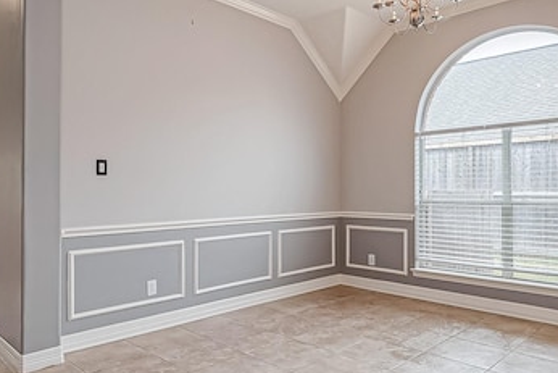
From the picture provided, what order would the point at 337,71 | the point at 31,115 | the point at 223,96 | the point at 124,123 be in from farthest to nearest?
the point at 337,71
the point at 223,96
the point at 124,123
the point at 31,115

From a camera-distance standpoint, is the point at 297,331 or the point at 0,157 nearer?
the point at 0,157

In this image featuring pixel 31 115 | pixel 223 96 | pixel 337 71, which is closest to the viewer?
pixel 31 115

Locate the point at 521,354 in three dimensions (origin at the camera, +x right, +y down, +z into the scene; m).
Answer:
(1.74, 1.19, 3.44)

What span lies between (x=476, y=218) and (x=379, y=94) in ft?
5.55

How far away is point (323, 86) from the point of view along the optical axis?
5428 mm

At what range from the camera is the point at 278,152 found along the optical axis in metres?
4.93

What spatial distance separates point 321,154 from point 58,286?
323cm

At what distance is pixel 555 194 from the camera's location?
4.19 meters

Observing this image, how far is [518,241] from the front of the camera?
4.41 meters

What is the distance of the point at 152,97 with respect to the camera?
3785mm

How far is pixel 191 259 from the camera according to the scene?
4134mm

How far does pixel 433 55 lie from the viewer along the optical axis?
480cm

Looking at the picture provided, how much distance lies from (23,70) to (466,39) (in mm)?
3979

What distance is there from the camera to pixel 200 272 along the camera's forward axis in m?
4.21

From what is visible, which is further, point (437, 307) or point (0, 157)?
point (437, 307)

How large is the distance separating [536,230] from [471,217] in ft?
1.91

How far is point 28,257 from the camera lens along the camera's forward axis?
2.93 metres

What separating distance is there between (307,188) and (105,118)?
248 cm

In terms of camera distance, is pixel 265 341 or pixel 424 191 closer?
pixel 265 341

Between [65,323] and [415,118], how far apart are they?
3.82m

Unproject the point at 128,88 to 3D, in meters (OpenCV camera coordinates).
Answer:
(-1.22, -0.80, 3.63)

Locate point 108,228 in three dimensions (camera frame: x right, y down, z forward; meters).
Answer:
(-1.32, 0.32, 3.55)
